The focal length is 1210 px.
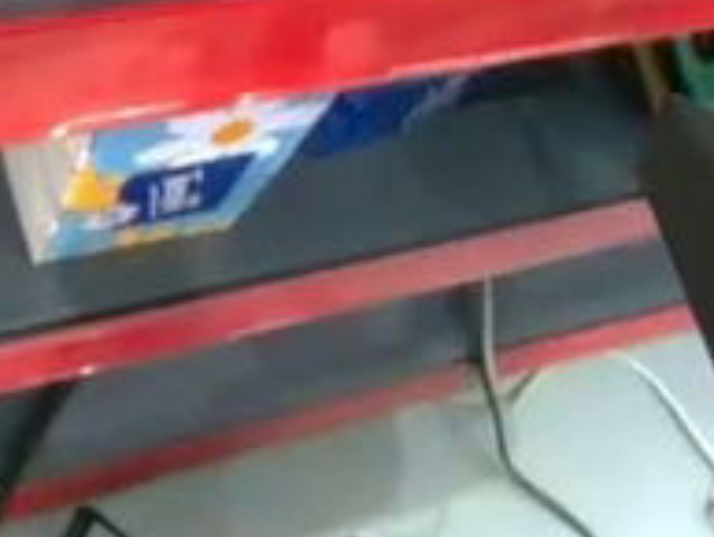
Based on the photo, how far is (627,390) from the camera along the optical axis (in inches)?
59.81

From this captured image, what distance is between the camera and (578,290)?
135.8 centimetres

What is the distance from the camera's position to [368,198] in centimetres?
86.2

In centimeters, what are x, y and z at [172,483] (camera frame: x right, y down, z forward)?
(-19.1, 21.9, 125.6)

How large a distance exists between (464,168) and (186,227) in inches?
8.91

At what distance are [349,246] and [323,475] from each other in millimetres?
542

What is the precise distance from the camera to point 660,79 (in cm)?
98.2

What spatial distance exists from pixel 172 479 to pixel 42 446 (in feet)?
0.600

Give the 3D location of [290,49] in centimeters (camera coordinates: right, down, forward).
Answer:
(-2.2, -6.9, 38.6)

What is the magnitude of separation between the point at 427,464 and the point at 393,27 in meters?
1.029

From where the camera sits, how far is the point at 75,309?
0.755 metres

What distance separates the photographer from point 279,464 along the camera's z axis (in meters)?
1.317

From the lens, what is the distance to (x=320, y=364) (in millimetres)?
1243

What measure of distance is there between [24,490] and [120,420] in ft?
0.364

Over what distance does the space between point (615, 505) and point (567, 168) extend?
0.632 m

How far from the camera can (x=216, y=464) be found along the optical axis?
128.5cm

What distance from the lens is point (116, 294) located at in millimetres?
768

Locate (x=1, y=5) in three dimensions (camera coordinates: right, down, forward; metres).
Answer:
(-0.101, -0.075, 0.336)
